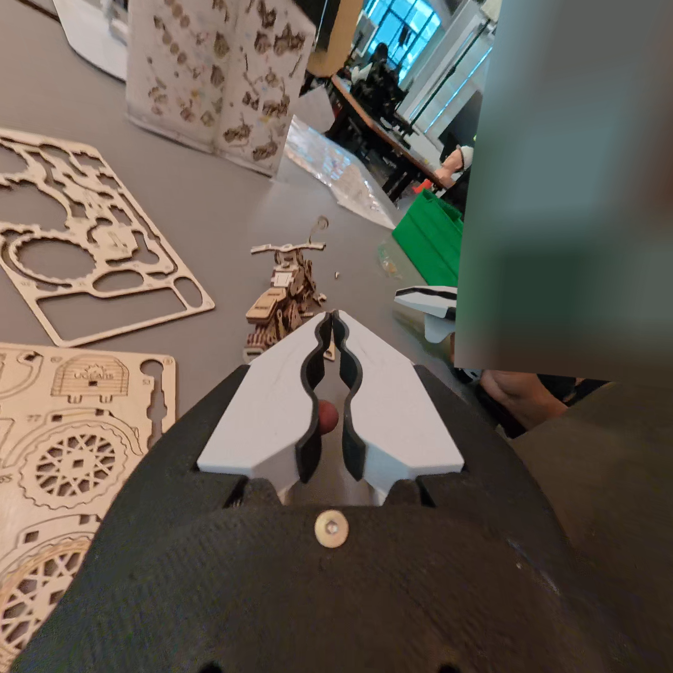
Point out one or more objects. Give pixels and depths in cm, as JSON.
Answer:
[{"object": "grey table", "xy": [225, 204], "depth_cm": 29.5}, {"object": "wooden motorcycle model", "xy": [282, 295], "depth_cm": 20.2}]

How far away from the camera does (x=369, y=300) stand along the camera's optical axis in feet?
1.213

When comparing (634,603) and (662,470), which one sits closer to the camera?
(634,603)

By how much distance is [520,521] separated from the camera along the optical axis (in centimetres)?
5.5

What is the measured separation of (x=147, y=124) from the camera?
278 millimetres

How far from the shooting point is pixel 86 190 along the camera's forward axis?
7.74 inches

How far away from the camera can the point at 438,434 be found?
7.2cm

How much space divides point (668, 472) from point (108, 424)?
1.022 feet

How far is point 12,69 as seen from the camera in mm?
222

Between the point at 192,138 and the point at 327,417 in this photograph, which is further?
the point at 192,138

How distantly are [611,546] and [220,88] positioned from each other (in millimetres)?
503

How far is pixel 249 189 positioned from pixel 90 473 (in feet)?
1.067

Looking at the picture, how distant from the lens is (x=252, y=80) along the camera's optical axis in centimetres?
32.0

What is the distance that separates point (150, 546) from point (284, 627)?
29 mm

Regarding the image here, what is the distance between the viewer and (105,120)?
25.5 centimetres

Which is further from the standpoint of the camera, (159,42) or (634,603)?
(159,42)

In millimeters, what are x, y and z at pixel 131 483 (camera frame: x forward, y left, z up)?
(61, 44, -32)

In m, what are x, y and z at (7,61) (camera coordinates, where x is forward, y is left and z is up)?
(0.223, 0.260, 0.218)
